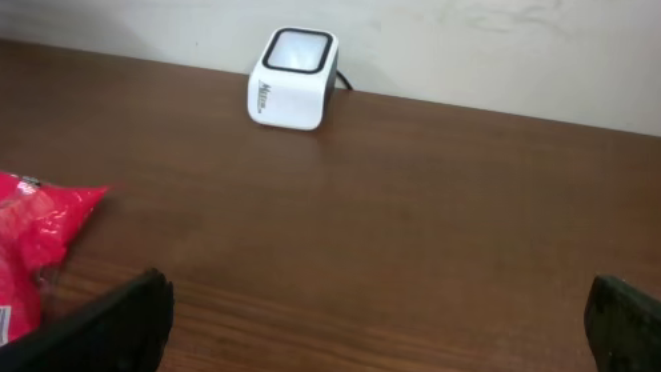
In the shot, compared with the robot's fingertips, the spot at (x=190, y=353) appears lower.
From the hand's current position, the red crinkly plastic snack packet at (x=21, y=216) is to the left.
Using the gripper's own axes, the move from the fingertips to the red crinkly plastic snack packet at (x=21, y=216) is 23.6 cm to the left, 9.5 cm down and 16.1 cm forward.
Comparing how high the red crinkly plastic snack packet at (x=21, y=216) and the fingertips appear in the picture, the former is higher.
